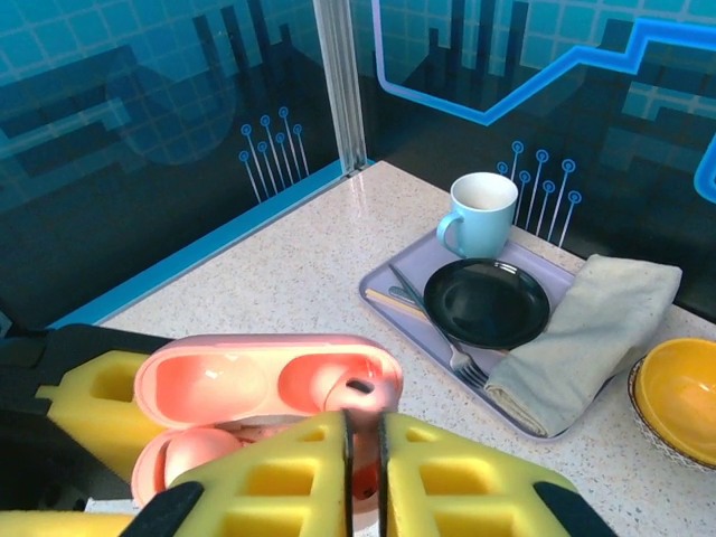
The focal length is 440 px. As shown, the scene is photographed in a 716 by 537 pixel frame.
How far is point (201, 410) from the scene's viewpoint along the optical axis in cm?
10.0

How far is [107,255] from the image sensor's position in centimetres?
65.0

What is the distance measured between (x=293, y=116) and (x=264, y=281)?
0.307 metres

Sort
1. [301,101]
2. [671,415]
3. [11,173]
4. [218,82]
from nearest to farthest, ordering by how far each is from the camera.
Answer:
[671,415], [11,173], [218,82], [301,101]

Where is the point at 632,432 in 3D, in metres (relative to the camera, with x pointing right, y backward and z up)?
(0.271, -0.431, -0.159)

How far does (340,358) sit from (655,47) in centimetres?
48.7

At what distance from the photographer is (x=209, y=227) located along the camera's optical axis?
0.747 meters

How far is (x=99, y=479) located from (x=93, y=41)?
22.46 inches

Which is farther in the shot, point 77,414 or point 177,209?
point 177,209

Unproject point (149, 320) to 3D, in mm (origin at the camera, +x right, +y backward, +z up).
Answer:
(-293, -607, -66)

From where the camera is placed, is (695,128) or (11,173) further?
(11,173)

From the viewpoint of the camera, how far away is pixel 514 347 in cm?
48.9

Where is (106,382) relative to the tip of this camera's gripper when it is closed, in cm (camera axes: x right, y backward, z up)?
(-6.4, -1.4, 0.8)

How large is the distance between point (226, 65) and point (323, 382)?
65.2cm

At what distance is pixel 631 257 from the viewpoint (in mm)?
550

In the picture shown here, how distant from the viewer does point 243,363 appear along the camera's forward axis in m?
0.097

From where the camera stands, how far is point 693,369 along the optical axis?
15.98 inches

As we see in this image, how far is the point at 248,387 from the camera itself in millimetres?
99

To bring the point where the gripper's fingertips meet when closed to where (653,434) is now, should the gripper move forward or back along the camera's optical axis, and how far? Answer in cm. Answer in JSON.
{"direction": "forward", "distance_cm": 27.8}

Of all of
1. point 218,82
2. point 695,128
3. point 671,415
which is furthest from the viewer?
point 218,82

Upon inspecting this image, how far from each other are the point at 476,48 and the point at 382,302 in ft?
1.144

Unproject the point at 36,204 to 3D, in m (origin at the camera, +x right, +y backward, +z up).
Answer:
(-0.414, -0.555, 0.088)

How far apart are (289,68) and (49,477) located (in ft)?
2.300

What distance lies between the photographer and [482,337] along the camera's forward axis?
1.668ft

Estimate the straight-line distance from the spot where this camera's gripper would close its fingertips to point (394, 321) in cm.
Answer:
46.3

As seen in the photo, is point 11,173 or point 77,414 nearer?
point 77,414

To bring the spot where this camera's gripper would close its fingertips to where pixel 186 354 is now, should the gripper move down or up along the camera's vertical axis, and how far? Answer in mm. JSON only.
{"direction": "up", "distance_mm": 17}
